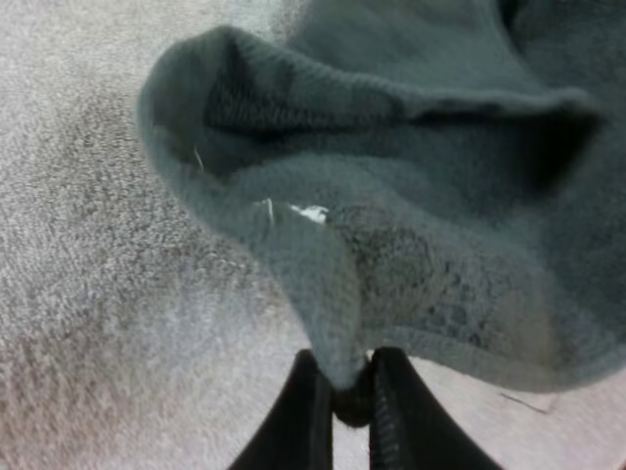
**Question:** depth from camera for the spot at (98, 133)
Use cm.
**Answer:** 25.6

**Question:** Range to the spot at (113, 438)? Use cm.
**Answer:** 24.8

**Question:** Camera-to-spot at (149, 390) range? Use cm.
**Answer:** 25.4

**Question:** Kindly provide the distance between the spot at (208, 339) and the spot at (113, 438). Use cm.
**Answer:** 5.5

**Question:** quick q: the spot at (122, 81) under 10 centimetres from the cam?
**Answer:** No.

